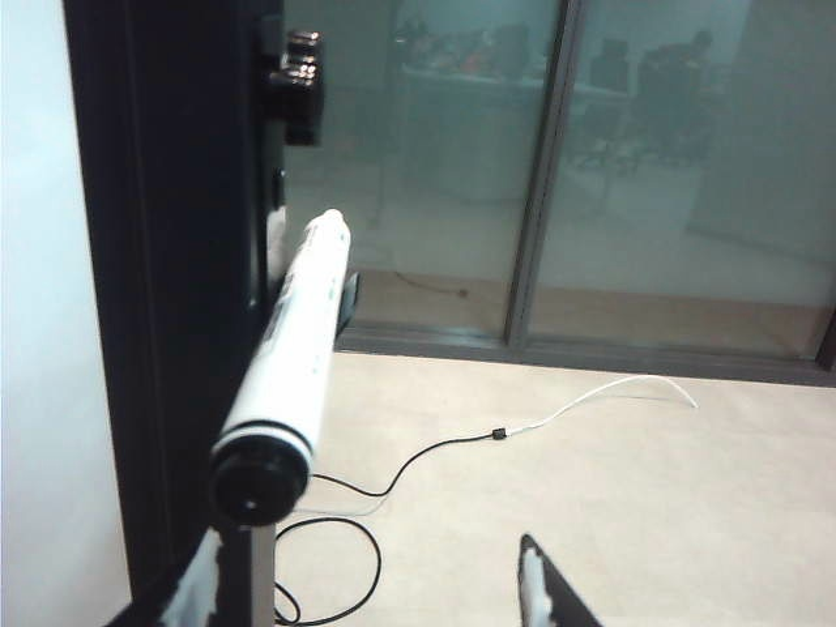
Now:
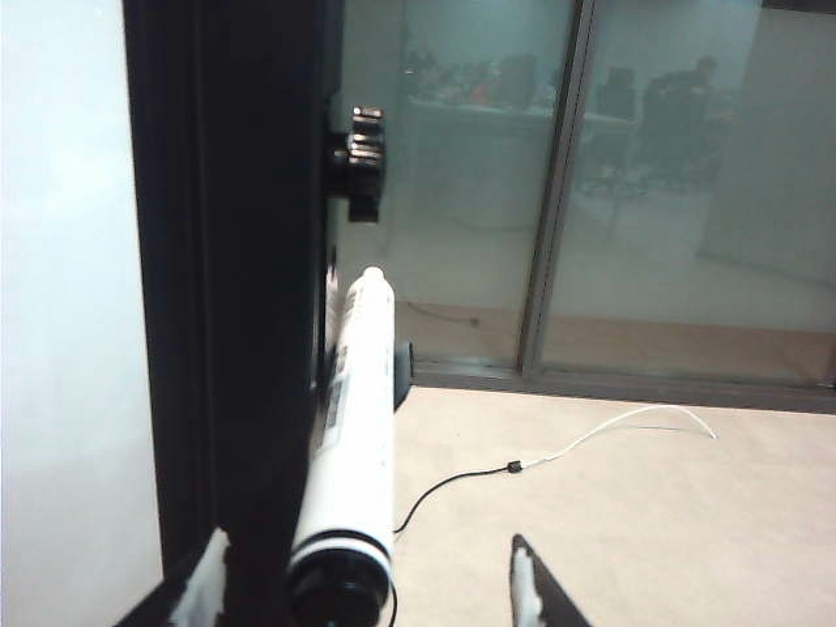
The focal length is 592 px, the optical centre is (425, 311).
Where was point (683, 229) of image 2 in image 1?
[672, 202]
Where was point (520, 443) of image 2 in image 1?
[505, 411]
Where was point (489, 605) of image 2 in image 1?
[470, 564]
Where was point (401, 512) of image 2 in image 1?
[387, 476]
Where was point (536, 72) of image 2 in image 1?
[528, 41]
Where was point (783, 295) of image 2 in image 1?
[768, 270]
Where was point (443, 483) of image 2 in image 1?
[428, 450]
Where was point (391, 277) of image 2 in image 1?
[381, 247]
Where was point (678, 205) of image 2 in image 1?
[667, 178]
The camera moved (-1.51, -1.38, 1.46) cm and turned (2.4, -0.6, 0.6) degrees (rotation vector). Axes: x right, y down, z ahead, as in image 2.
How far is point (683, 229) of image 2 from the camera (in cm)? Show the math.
Same point in image 1: (672, 202)
Lens distortion: small
With the camera's turn undone = (672, 202) rotated by (-2.4, 0.6, -0.6) degrees = (677, 224)
Shift in x = 677 - 683 = -6 px, too small to triangulate
Depth by eye ~ 177.0 cm
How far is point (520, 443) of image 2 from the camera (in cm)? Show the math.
Same point in image 1: (505, 411)
Lens distortion: small
With the camera's turn undone = (505, 411) rotated by (-2.4, 0.6, -0.6) degrees = (513, 436)
Shift in x = 513 - 520 = -7 px, too small to triangulate
Depth by eye ~ 165.8 cm
